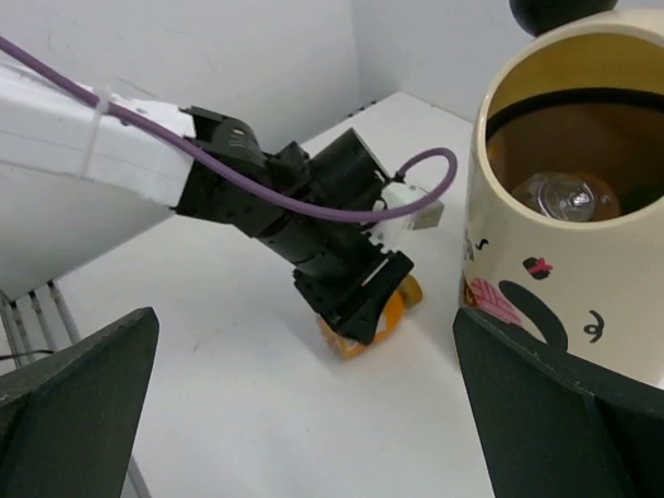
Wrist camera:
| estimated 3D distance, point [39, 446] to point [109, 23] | 29.6 inches. |
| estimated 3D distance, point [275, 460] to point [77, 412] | 17.1 inches. |
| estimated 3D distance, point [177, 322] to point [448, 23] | 24.0 inches. |
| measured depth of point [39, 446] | 3.3 inches. |
